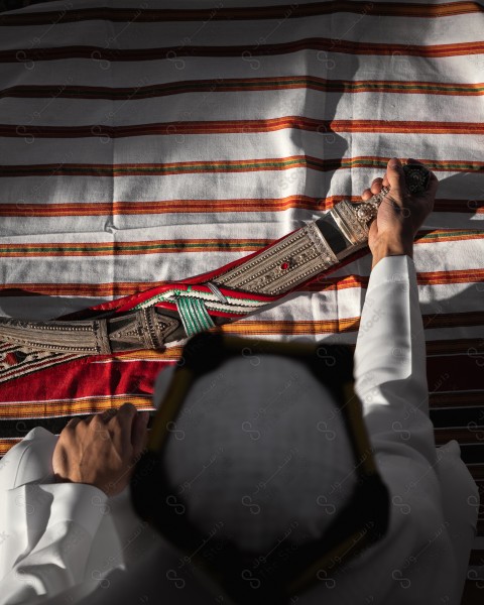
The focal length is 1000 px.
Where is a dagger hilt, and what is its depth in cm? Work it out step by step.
Pixel: (412, 187)
Edge pixels: (357, 217), (427, 169)
Size in pixels = √((427 − 357)² + (217 − 169)²) = 85 px
Actual size ≈ 12.0 cm
Distance from the camera = focal length × actual size / size in pixels = 1000 × 12.0 / 85 = 141.2 cm
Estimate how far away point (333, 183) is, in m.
1.514
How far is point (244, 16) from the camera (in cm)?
159.8
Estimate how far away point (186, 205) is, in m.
1.517
